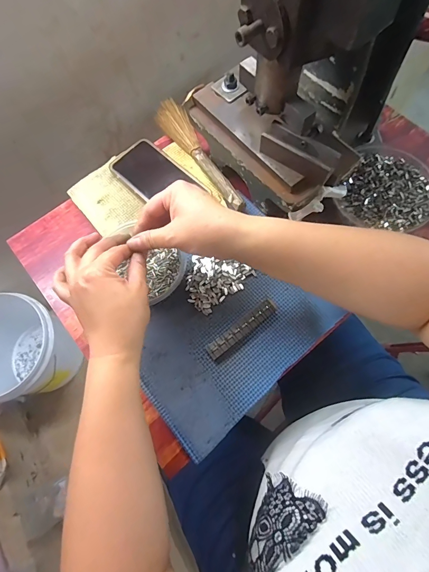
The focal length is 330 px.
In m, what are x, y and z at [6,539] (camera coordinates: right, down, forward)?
(-0.510, 0.621, 0.803)

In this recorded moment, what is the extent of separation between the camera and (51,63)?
499 mm

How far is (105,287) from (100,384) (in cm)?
8.5

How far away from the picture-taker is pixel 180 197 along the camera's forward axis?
31.5 cm

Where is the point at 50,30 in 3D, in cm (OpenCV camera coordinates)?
(-23.2, -36.1, 46.3)

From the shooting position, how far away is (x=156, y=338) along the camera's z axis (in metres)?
0.414

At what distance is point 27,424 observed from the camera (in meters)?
1.025

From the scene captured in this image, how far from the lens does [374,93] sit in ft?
1.516

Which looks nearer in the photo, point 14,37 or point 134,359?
point 134,359

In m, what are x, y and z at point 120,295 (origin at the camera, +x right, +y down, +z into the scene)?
(-0.087, 0.009, 0.303)

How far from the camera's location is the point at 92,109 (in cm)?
59.1

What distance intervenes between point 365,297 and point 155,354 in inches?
9.82

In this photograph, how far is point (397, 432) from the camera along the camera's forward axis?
24.4 cm

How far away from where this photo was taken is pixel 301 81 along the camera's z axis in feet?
1.439

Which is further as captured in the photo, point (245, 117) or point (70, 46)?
point (70, 46)

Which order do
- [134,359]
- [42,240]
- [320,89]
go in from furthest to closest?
[42,240] → [320,89] → [134,359]

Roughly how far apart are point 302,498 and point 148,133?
2.184 ft

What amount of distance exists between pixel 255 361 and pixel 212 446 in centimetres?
10.9

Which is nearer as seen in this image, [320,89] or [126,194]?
[320,89]

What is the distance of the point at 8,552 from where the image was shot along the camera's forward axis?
2.626ft

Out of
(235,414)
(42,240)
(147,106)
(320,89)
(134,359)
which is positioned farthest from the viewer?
(147,106)

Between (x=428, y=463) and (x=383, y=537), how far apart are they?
0.056 m

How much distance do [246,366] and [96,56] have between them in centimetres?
52.7
